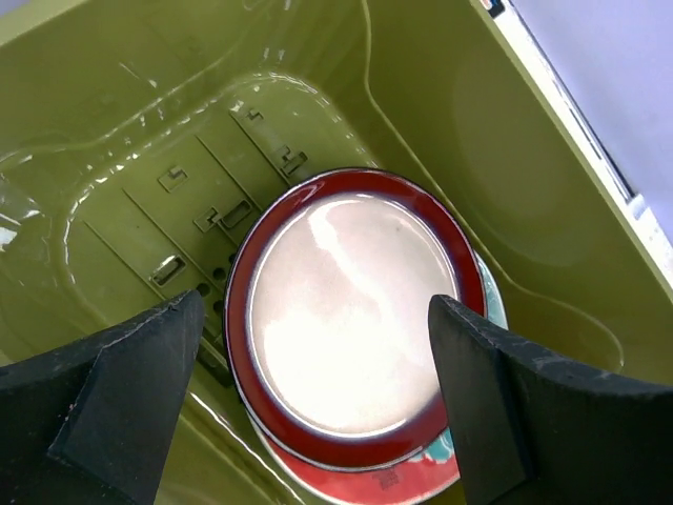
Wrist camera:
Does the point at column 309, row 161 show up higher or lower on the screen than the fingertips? higher
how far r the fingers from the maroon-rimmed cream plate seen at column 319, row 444 ~144 mm
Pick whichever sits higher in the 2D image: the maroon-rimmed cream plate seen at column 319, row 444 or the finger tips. the finger tips
